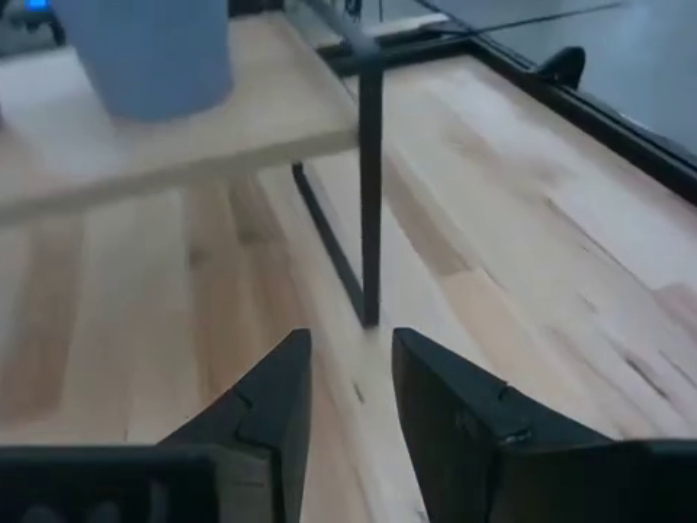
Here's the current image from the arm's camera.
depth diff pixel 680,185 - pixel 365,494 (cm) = 17.1
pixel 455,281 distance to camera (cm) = 34.7
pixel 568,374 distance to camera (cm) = 28.8
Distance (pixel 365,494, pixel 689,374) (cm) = 20.0
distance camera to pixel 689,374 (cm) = 28.7
